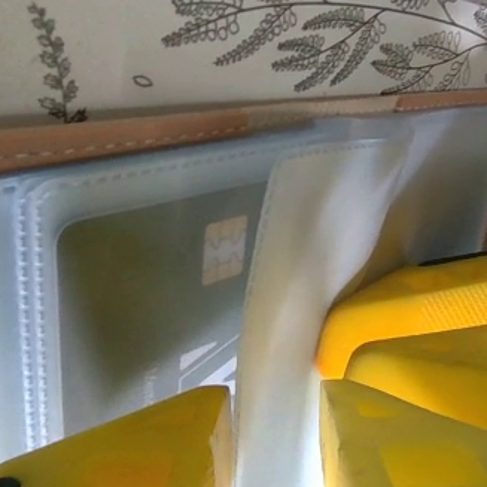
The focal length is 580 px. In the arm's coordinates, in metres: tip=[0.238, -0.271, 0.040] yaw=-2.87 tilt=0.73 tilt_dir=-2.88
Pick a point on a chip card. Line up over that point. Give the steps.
Chip card: pixel (210, 250)
Spot straight below the gripper: (196, 344)
Offset right in the image: about 0.005 m
Offset up in the image: about 0.018 m
Image right, in the arm's axes = (cos(yaw), sin(yaw)) = (cos(-2.87), sin(-2.87)) = (-0.963, -0.268)
Image up, in the arm's axes = (-sin(yaw), cos(yaw)) = (0.268, -0.963)
Move = offset right * image right + offset up * image up = 0.005 * (-0.963, -0.268) + 0.018 * (0.268, -0.963) = (0.000, -0.019) m
Goal = tip + move = (0.238, -0.271) + (0.000, -0.019) = (0.238, -0.290) m
Distance to move = sqrt(0.000^2 + (-0.019)^2) = 0.019 m
Lined up before the move (within 0.02 m)? 0.019 < 0.02, so yes
